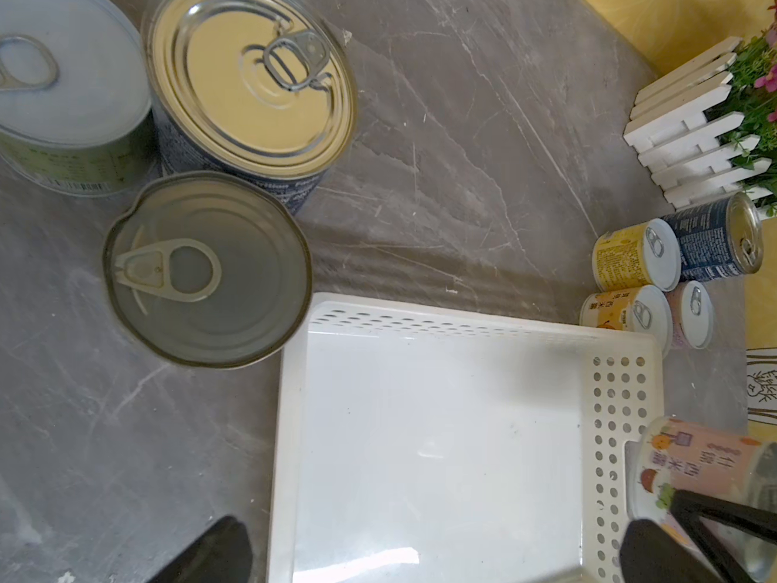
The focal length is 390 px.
* **distance, fingertips to the wide can at (29, 47):** 24.3 centimetres
* **forward reach from fingertips to the low can at (252, 80):** 13.2 centimetres
* **finger-to-basket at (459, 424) gap:** 24.7 centimetres
* **the low can at (252, 80) sideways correction:** left by 7.6 centimetres
* **Cam-frame fingertip up/down to face the low can at (252, 80):** up
